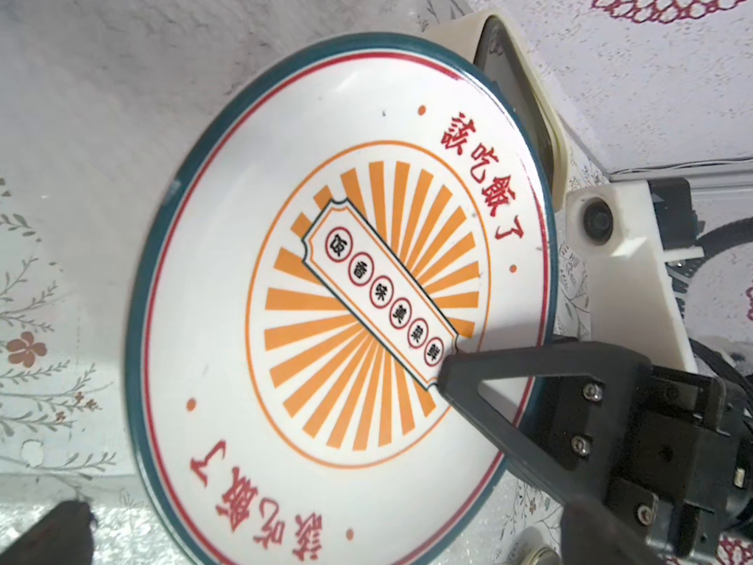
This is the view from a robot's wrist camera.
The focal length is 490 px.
jaw tip to the plate at (351, 247) distance ... 92 mm
the small dark flower motif at (26, 348) offset left or right of the fingertips ... left 130 mm
sensor-to-small dark flower motif at (26, 348) distance ... 205 mm
